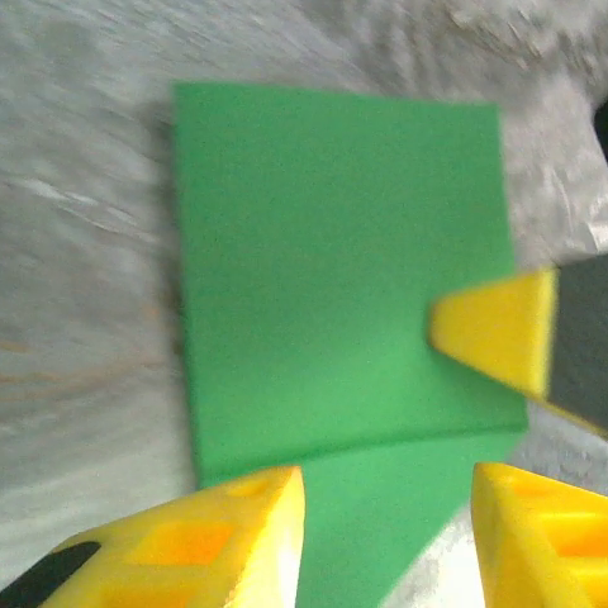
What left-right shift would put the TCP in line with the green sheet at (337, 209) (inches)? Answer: left 0.6
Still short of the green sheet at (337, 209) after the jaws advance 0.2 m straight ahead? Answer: no
